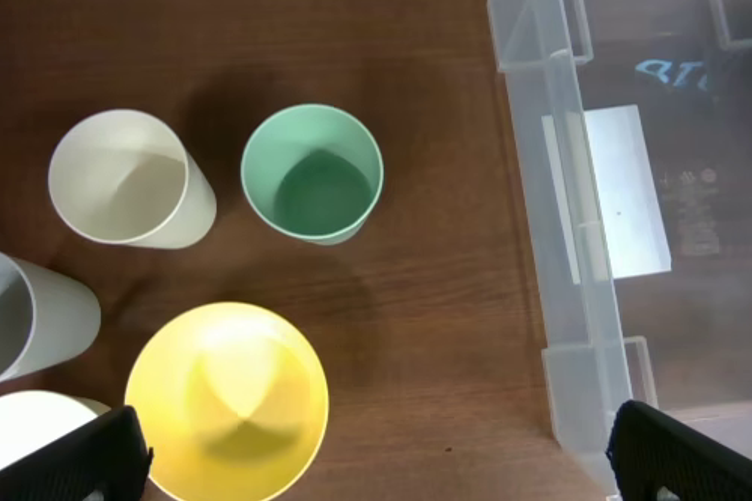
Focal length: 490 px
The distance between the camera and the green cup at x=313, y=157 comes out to 33.3 centimetres.
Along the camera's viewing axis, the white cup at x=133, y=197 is 33.2 centimetres out.
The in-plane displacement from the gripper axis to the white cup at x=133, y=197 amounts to 17.1 centimetres to the left and 3.7 centimetres down.
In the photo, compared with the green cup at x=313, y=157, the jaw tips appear lower.
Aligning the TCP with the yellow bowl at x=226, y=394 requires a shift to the left.
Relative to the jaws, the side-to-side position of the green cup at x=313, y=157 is 4.8 centimetres to the left.
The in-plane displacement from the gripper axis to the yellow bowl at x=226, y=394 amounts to 10.6 centimetres to the left and 15.6 centimetres down.
